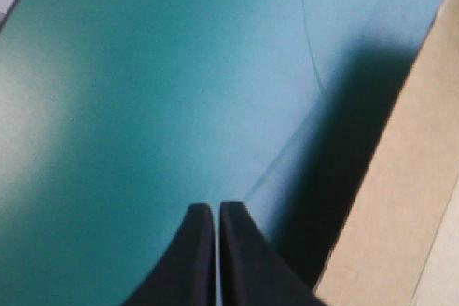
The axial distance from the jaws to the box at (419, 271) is 13.5cm.
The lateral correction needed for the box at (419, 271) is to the right.
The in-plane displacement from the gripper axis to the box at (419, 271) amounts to 12.9cm to the right and 12.2cm down.
